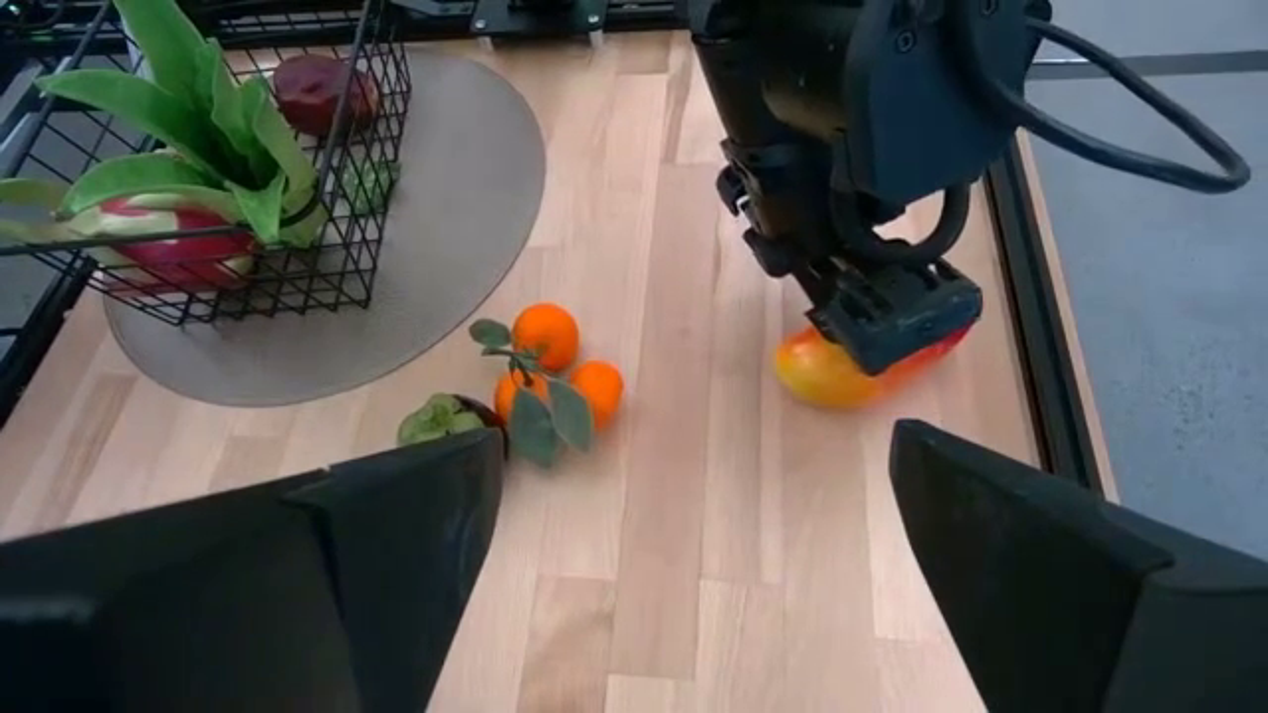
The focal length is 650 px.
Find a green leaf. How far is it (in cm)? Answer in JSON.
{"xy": [569, 408], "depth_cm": 36.9}
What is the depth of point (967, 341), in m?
0.406
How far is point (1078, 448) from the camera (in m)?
0.350
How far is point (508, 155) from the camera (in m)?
0.537
